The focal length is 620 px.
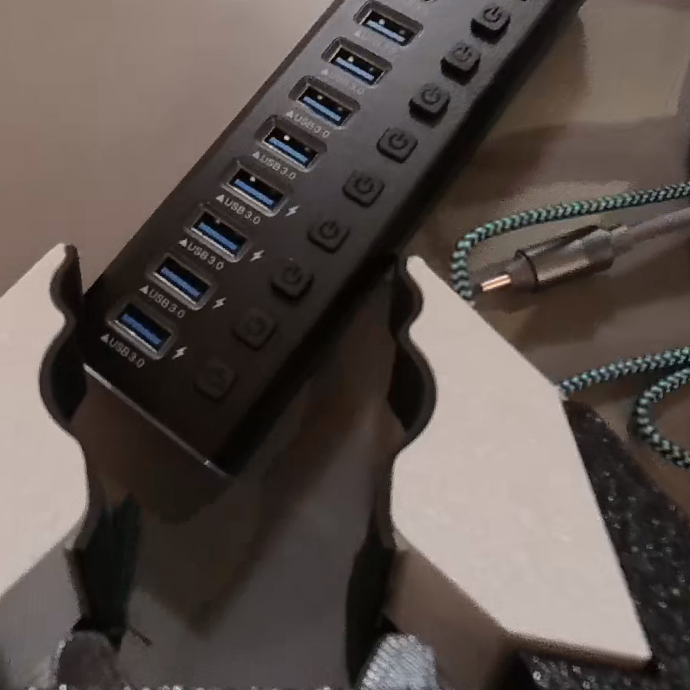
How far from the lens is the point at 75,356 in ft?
0.32

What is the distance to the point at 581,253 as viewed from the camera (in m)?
0.16

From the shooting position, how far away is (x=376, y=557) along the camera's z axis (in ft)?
0.47

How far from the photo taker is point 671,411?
158mm

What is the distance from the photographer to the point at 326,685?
13.6cm
